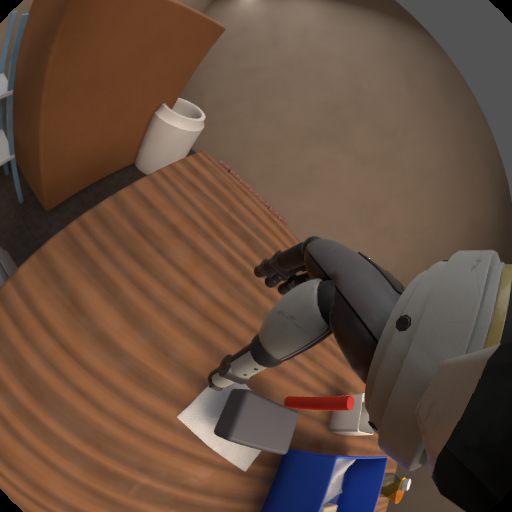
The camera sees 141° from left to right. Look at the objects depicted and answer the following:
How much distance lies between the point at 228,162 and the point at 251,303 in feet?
5.844

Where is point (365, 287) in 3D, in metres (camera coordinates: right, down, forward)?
(0.036, 0.010, 0.061)

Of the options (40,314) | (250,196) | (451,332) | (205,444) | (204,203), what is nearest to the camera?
(451,332)

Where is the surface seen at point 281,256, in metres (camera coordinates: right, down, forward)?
(0.017, 0.000, 0.142)

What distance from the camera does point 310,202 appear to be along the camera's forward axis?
1.887 m

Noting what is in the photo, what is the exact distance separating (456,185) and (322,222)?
1.446 m

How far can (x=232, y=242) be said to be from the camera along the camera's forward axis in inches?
19.93

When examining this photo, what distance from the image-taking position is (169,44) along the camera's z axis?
0.591m

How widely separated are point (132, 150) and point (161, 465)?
1.655m

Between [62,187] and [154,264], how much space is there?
3.553ft

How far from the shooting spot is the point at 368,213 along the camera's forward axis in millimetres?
1740

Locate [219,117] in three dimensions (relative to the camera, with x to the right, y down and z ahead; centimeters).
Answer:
(-33.8, -128.1, 161.6)

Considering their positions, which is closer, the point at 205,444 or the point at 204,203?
the point at 205,444

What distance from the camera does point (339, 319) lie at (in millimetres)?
62

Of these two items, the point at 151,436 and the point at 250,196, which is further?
the point at 250,196

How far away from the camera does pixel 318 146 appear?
5.047 ft

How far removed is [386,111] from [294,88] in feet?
2.504

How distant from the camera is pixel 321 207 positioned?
6.165ft

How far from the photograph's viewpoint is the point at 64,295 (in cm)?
21.8

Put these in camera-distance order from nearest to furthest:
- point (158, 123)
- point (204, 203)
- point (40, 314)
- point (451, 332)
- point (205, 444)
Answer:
point (451, 332) → point (40, 314) → point (205, 444) → point (204, 203) → point (158, 123)

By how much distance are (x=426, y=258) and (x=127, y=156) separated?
115.78 inches

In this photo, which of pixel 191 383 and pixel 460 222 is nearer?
pixel 191 383

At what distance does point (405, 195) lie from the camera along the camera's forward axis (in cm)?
149.2
